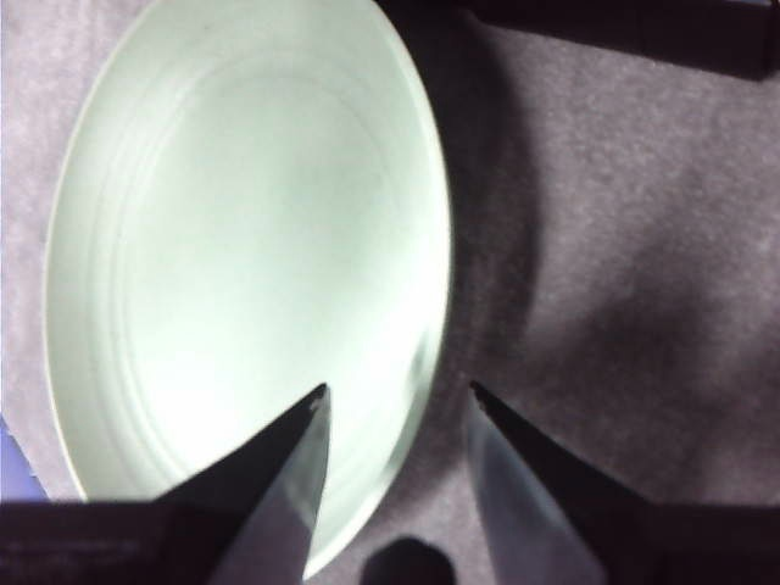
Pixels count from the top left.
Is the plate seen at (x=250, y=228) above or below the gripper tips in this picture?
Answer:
Above
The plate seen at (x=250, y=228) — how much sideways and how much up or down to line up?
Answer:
Left 5.5 centimetres; up 2.0 centimetres
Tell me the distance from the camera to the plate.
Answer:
20.5 centimetres
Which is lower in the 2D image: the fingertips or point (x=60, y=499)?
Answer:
Point (x=60, y=499)
